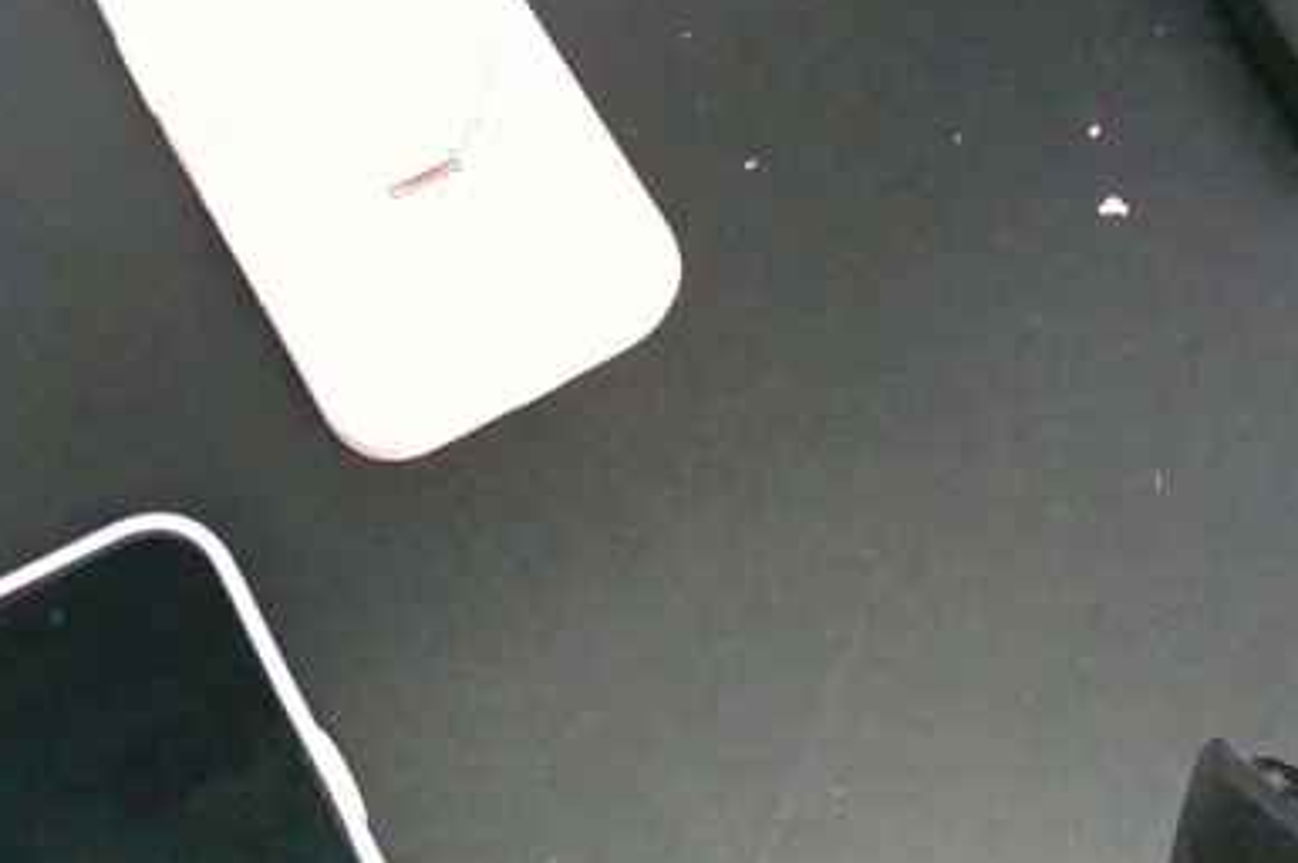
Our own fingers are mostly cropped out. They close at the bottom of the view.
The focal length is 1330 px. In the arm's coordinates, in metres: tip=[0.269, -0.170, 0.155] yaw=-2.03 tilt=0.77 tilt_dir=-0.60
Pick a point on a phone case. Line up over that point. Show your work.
Phone case: pixel (328, 763)
Where the gripper would land: (461, 813)
Gap right in the picture ~ -0.023 m
Gap up in the picture ~ 0.009 m
Picture right, in the arm's axes = (cos(yaw), sin(yaw)) = (cos(-2.03), sin(-2.03)) = (-0.443, -0.896)
Picture up, in the arm's axes = (-sin(yaw), cos(yaw)) = (0.896, -0.443)
Move = gap right * picture right + gap up * picture up = -0.023 * (-0.443, -0.896) + 0.009 * (0.896, -0.443) = (0.018, 0.017) m
Target = tip + move = (0.269, -0.170) + (0.018, 0.017) = (0.287, -0.153) m
Length of the move = sqrt(0.018**2 + 0.017**2) = 0.025 m
Lined up already (within 0.02 m)? 0.025 >= 0.02, so no
